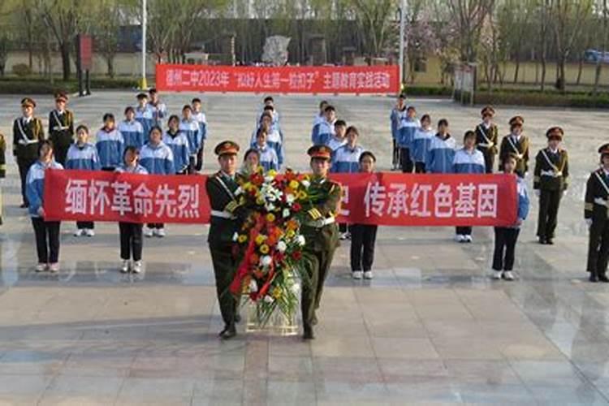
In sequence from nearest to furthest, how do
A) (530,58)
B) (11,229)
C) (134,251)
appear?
(134,251) → (11,229) → (530,58)

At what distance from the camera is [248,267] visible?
7074mm

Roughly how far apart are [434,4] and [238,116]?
3160 centimetres

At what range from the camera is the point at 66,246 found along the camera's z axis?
10.7 metres

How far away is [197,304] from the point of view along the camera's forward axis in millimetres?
8391

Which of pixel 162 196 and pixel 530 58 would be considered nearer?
pixel 162 196

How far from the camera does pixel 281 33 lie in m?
59.9

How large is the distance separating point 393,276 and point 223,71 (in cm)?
2264

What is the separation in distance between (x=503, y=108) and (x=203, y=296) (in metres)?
28.7

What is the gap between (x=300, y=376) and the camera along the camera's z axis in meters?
6.58

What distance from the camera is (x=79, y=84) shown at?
36.2 metres

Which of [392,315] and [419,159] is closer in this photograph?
[392,315]

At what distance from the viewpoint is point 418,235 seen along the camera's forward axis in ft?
38.7

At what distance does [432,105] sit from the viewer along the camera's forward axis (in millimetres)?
35594

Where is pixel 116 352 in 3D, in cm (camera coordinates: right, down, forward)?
(-161, 128, 705)

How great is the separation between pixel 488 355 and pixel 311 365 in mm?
1582

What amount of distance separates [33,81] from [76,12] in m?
4.14

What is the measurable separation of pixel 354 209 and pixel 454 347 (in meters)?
2.61

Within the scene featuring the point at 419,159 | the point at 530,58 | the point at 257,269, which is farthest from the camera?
the point at 530,58

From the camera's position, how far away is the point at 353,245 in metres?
9.49

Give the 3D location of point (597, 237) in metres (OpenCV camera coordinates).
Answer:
(3.41, 0.40, 9.57)

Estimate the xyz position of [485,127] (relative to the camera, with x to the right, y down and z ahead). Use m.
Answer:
(3.08, -1.29, 13.99)

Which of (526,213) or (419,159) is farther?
(419,159)
